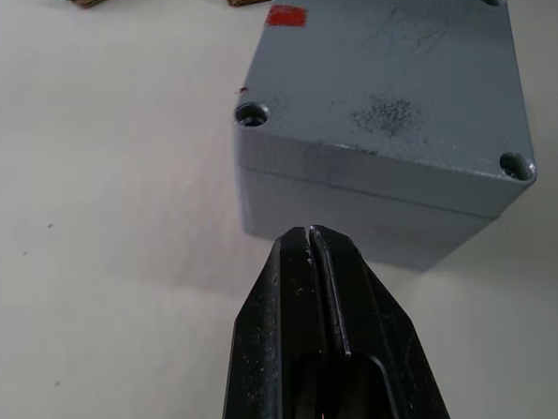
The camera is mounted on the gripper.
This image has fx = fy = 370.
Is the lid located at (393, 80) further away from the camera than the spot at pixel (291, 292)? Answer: yes
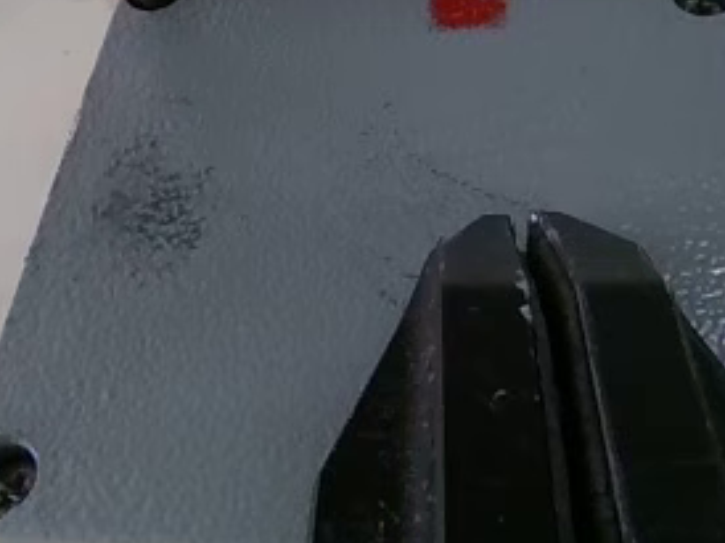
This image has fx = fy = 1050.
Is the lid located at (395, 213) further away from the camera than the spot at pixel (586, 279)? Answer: yes
